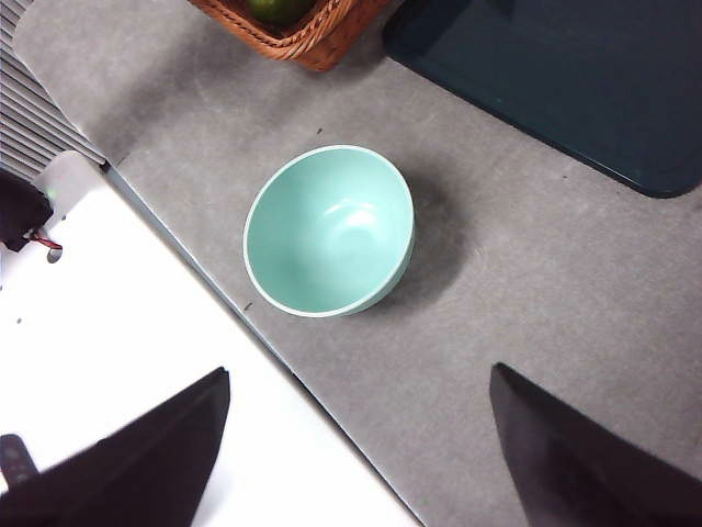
Sliding the tray at (559,77) over to the bowl at (330,231) would move it in the image in this vertical direction: down.
To align with the gripper, the tray at (559,77) must be shifted in the image frame to the left.
The sideways direction that takes the gripper away from the bowl at (330,231) is right.
